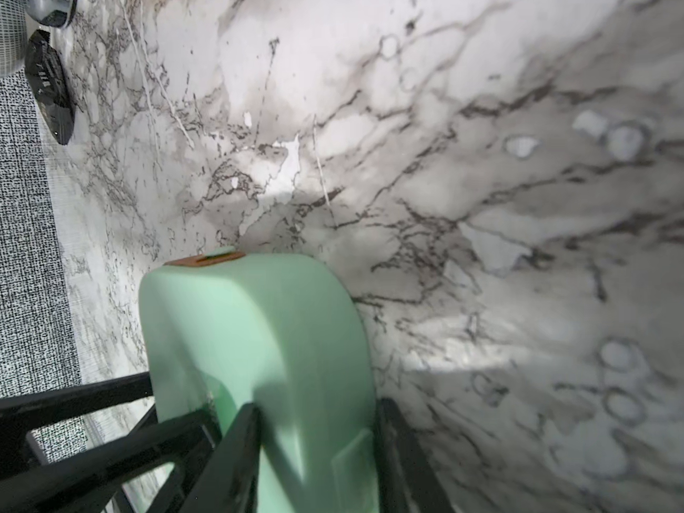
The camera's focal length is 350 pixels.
Input: Can you measure the surface at (x=114, y=27) to the surface at (x=191, y=136)? (in centimeters) Reply in plain English.
Output: Somewhere around 9.0 centimeters.
Input: Of the surface at (x=13, y=432) and the surface at (x=228, y=13), which lies nearer to the camera? Reply in plain English.
Output: The surface at (x=228, y=13) is closer.
Input: Check which of the surface at (x=191, y=136) and the surface at (x=456, y=219) is farther from the camera. Reply in plain English.
Output: It would be the surface at (x=191, y=136).
Input: Which is more close to camera, the surface at (x=114, y=27) or the surface at (x=1, y=89)? Reply in plain English.
Output: The surface at (x=114, y=27) is the nearer one.
